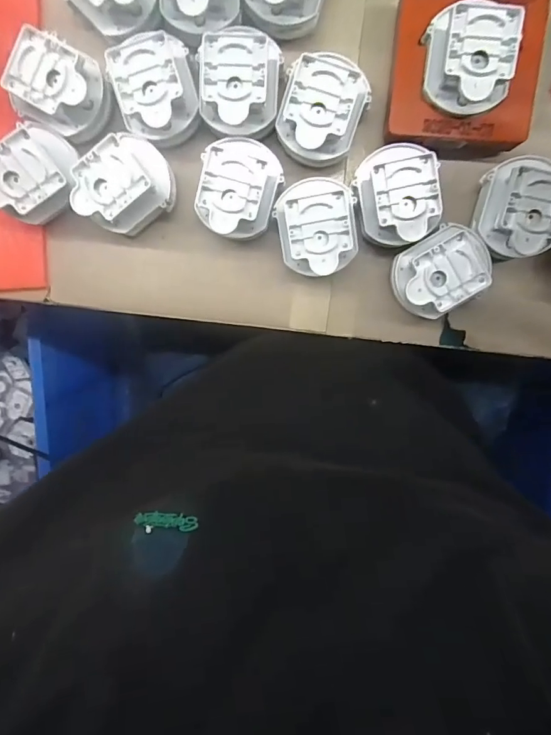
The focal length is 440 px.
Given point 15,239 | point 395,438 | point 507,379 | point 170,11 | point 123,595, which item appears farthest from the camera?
point 507,379

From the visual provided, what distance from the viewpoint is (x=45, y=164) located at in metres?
0.314

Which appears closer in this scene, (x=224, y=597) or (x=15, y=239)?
(x=224, y=597)

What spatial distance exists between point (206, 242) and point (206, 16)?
15.5 centimetres

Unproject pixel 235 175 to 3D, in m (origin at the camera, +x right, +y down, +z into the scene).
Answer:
(-0.028, -0.134, 0.309)

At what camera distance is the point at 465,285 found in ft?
1.030

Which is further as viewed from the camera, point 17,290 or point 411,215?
point 17,290

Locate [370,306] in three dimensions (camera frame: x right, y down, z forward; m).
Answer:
(0.079, -0.050, 0.367)

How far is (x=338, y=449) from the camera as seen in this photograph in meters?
0.275

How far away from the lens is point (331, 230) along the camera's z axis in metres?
0.312

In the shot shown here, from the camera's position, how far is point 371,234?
0.334m

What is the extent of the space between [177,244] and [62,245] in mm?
95

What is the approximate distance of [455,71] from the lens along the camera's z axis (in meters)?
0.286

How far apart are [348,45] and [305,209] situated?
5.38 inches

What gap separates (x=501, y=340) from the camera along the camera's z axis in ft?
1.189

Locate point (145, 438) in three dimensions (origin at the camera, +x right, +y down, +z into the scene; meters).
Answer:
(-0.082, 0.045, 0.279)

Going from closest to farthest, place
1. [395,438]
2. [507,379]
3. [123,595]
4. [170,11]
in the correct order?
[123,595] < [395,438] < [170,11] < [507,379]

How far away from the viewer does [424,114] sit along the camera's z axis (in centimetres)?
31.4

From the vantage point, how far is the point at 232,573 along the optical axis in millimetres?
190

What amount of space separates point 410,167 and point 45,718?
0.339 meters

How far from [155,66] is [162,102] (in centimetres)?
2.3

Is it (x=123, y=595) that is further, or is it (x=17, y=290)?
(x=17, y=290)

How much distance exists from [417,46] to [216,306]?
0.777ft
